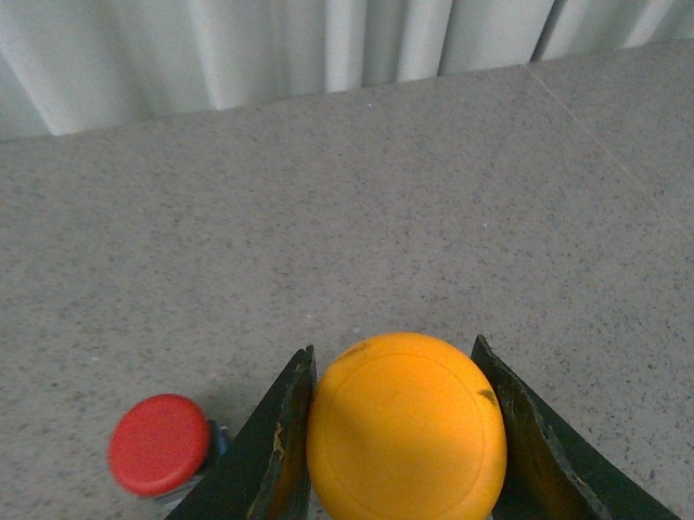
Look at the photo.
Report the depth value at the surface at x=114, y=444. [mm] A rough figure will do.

162 mm

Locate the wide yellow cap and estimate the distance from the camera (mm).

x=407, y=430, 76 mm

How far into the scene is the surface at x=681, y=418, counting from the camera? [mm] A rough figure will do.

256 mm

